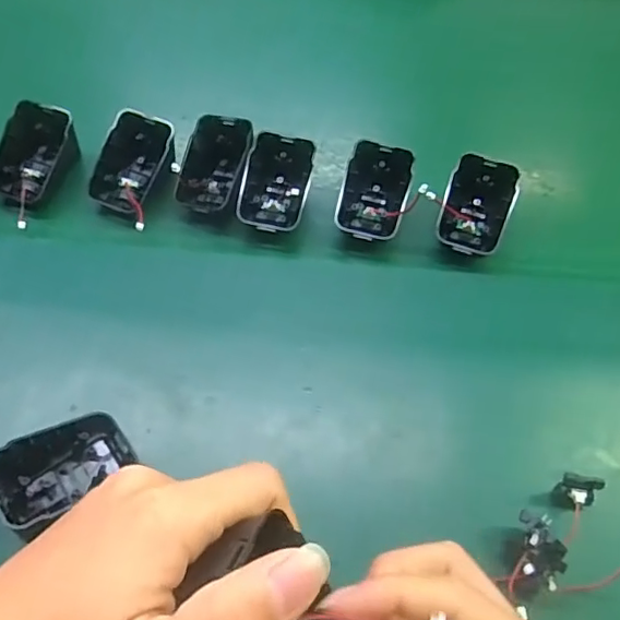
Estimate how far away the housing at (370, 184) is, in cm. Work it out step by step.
Edges: (387, 146), (362, 239)
Actual size ≈ 6.7 cm
Apparent size = √((387 − 362)² + (239 − 146)²) = 96 px
Focal length ≈ 630 px
Depth = focal length × actual size / apparent size = 630 × 6.7 / 96 = 44.0 cm
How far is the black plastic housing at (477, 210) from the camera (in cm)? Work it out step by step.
Edges: (492, 159), (461, 253)
Actual size ≈ 6.8 cm
Apparent size = √((492 − 461)² + (253 − 159)²) = 99 px
Depth = focal length × actual size / apparent size = 630 × 6.8 / 99 = 43.3 cm
